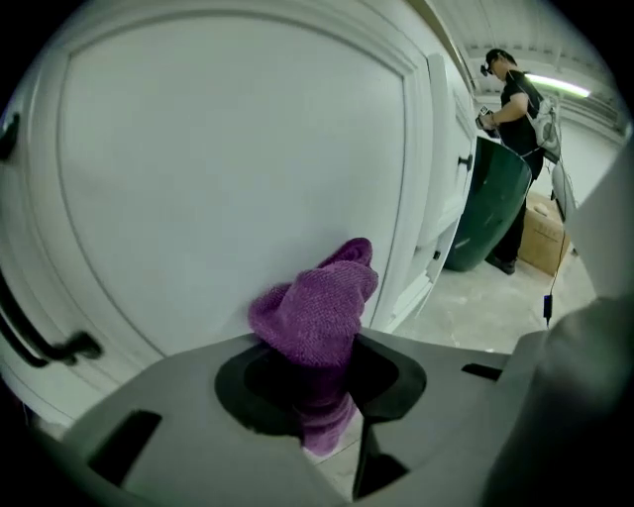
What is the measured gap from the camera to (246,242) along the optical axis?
63 millimetres

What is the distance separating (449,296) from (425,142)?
725 millimetres

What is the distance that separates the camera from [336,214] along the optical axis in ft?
0.278

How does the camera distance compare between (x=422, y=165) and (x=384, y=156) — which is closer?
(x=384, y=156)

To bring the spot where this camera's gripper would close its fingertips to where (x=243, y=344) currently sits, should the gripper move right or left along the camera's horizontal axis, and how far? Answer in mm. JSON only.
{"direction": "left", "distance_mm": 49}

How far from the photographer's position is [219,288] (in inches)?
2.50

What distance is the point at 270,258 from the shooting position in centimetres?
7.4

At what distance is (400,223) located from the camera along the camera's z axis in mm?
129

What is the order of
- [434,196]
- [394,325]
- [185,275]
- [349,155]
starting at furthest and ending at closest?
[394,325]
[434,196]
[349,155]
[185,275]

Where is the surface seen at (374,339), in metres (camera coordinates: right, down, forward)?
(0.032, 0.048, 0.073)

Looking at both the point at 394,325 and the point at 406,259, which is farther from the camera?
the point at 394,325

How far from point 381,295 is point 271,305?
0.140 m

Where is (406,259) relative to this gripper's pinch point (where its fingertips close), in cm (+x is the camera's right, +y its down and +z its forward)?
(10.1, -4.5, 5.6)

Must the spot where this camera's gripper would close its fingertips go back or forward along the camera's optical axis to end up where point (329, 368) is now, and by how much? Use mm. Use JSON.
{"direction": "back", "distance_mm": 44}

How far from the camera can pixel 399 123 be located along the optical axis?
0.079 metres

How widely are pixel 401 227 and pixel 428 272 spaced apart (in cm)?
37.7

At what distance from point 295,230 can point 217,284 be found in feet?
0.153

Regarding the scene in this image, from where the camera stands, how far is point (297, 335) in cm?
6.6

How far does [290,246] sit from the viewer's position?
0.077 m

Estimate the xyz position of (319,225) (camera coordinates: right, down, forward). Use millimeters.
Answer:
(1, -15, 82)

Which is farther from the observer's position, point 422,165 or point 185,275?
point 422,165

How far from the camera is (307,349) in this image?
0.064 m

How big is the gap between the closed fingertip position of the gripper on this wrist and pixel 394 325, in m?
0.304

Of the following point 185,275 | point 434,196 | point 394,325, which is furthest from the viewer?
point 394,325

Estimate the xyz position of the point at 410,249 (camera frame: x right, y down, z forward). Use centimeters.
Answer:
(11.1, -0.5, 16.1)

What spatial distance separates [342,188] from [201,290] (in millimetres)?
89

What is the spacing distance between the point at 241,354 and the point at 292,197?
0.081 meters
